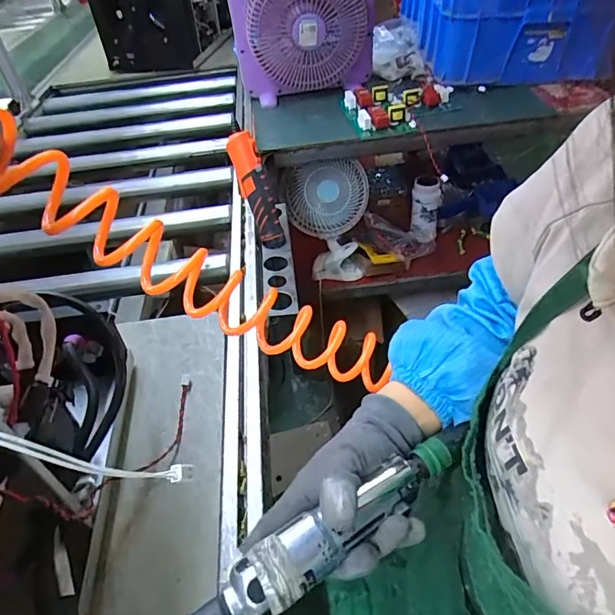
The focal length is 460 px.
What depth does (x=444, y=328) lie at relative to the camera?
402 mm

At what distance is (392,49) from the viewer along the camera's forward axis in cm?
112.6

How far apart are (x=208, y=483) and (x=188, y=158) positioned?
2.613 ft

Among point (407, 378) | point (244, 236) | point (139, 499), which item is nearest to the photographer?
point (407, 378)

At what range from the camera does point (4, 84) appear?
1.190 meters

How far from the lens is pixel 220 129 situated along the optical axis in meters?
1.125

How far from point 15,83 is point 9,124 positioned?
1.096m

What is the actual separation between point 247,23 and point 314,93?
207 millimetres

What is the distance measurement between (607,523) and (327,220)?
3.134 ft

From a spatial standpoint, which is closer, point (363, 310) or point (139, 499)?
point (139, 499)

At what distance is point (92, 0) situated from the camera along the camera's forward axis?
1155mm

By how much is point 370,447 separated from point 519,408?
0.396 feet

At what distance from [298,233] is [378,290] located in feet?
0.860

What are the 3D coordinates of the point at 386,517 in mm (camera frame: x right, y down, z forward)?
(57, 150, 340)

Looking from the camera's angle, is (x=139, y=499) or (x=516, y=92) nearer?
(x=139, y=499)

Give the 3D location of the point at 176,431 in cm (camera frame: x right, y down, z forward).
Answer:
(-14.4, 13.5, 51.4)

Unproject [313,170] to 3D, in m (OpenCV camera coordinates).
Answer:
(0.015, -0.315, 1.043)

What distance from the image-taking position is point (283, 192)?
3.477 feet

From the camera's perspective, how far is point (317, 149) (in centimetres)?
92.5

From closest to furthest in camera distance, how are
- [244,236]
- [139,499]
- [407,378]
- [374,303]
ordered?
[407,378], [139,499], [244,236], [374,303]

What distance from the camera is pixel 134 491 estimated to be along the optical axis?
1.546 ft

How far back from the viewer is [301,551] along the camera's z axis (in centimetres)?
31.8

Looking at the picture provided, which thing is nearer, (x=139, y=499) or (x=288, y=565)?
(x=288, y=565)
